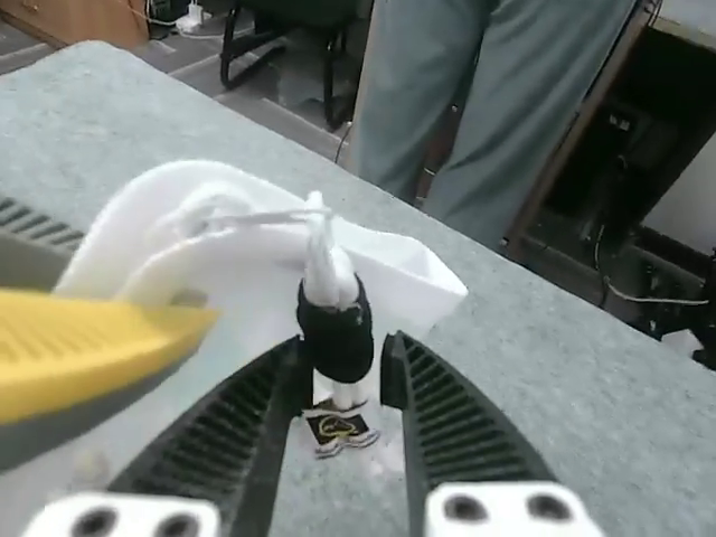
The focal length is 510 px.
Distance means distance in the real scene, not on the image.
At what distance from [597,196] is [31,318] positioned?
65.75 inches

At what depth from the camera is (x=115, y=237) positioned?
11.0 centimetres

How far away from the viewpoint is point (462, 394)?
104 mm

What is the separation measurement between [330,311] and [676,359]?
46.0 cm

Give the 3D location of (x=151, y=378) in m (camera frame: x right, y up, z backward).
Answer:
(-0.041, -0.024, -0.104)

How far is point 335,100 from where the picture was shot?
171.0 cm

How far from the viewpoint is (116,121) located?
1.790 ft

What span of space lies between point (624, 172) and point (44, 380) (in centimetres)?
163.6

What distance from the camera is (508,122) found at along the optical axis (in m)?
0.862

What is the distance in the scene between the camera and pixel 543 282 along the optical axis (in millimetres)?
500

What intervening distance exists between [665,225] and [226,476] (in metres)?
1.751

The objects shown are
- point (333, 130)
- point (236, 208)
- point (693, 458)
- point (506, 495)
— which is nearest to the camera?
point (506, 495)

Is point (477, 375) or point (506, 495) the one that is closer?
point (506, 495)

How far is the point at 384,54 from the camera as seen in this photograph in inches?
34.32

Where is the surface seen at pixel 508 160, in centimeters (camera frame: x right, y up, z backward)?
(27.8, 18.4, -90.9)

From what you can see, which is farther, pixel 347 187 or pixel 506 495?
pixel 347 187

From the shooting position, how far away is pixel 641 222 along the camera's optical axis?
1546 mm

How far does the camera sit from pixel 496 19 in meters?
0.774

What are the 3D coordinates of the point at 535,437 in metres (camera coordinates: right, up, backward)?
(0.141, -0.135, -0.393)

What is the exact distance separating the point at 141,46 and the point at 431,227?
166.7cm

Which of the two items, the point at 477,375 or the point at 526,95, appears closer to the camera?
the point at 477,375

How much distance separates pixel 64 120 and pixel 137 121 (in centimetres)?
7.1

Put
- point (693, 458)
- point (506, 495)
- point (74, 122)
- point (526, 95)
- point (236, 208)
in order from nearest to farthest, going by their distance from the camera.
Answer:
point (506, 495), point (236, 208), point (693, 458), point (74, 122), point (526, 95)
